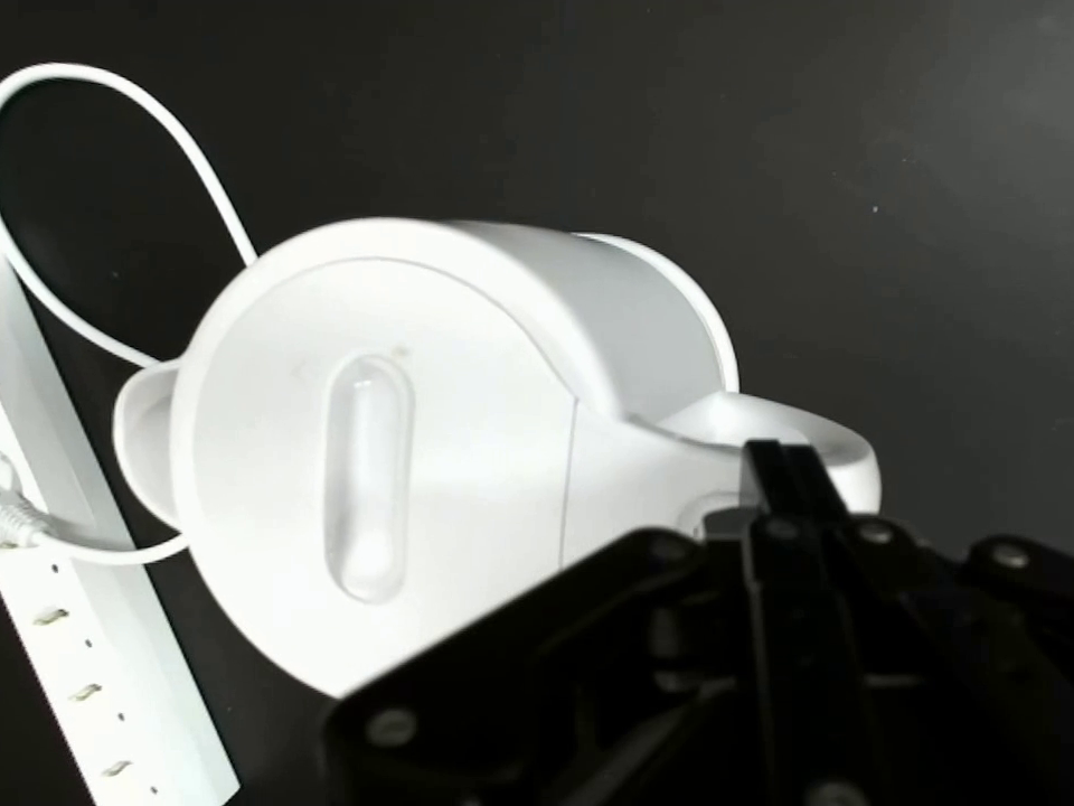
closest between the kettle at pixel [464, 424] and the spout at pixel [145, 447]	The kettle
the long hollow at pixel [367, 494] length estimate	6.0 centimetres
farther one between the long hollow at pixel [367, 494] and the power strip at pixel [82, 480]	The power strip
real distance the long hollow at pixel [367, 494] to the power strip at pixel [82, 480]	32.0 centimetres
